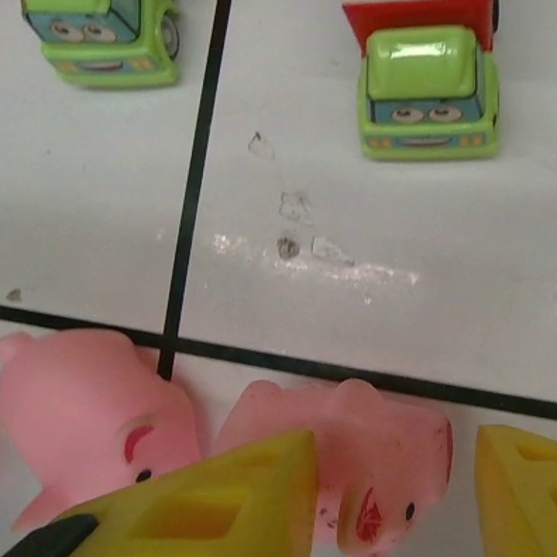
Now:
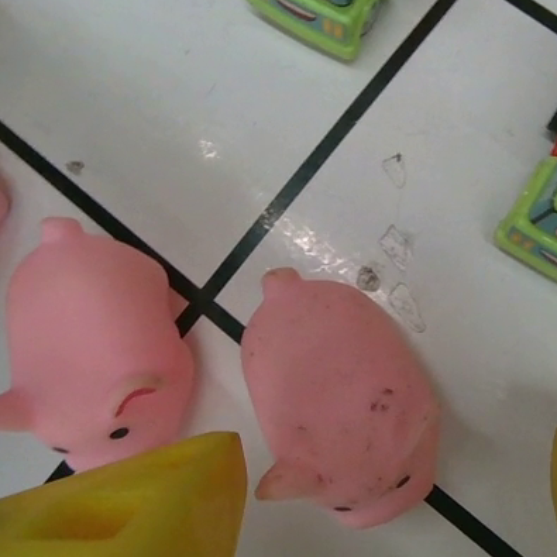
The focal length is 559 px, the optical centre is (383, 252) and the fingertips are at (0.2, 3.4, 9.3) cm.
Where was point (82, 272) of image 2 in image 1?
[46, 368]
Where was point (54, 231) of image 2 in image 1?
[9, 350]
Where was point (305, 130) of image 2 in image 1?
[173, 158]
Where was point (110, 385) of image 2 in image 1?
[113, 443]
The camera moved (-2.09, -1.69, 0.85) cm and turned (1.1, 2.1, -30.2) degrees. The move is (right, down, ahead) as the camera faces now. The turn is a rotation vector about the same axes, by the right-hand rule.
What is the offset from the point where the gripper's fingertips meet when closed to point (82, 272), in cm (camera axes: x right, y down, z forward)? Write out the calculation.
Match in image 1: (46, 368)
Lens distortion: small
Corrected for the turn = (46, 368) rotated by (-1.1, -2.1, 30.2) degrees = (2, 186)
Disparity in y = 186 - 272 = -86 px
Pixels from centre = 186 - 252 = -66 px
Depth = (focal length * move down - pixels from centre * move ahead) / disparity = (559 * (-1.69) - (-66) * 0.85) / (-86) = (-944.71 - (-56.1)) / (-86) = -888.61 / (-86) = 10.3 cm
Right of the camera = (x - centre x) * depth / focal length = (82 - 383) * 10.3 / 559 = -5.5 cm
Down from the camera = (y - centre y) * depth / focal length = (272 - 252) * 10.3 / 559 = 0.4 cm
From the fingertips = (right, down, depth) - fingertips = (-5.5, 0.4, 10.3) - (0.2, 3.4, 9.3) = (-5.7, -3.0, 1.0) cm
Between the fingers? no
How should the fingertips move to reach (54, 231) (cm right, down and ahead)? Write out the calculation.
Match in image 1: (9, 350)
Lens distortion: small
Corrected for the turn = (9, 350) rotated by (-1.1, -2.1, 30.2) degrees = (-22, 151)
Disparity in y = 151 - 231 = -80 px
Pixels from centre = 151 - 252 = -101 px
Depth = (focal length * move down - pixels from centre * move ahead) / disparity = (559 * (-1.69) - (-101) * 0.85) / (-80) = (-944.71 - (-85.85)) / (-80) = -858.86 / (-80) = 10.7 cm
Right of the camera = (x - centre x) * depth / focal length = (54 - 383) * 10.7 / 559 = -6.3 cm
Down from the camera = (y - centre y) * depth / focal length = (231 - 252) * 10.7 / 559 = -0.4 cm
From the fingertips = (right, down, depth) - fingertips = (-6.3, -0.4, 10.7) - (0.2, 3.4, 9.3) = (-6.5, -3.8, 1.4) cm
Between the fingers? no
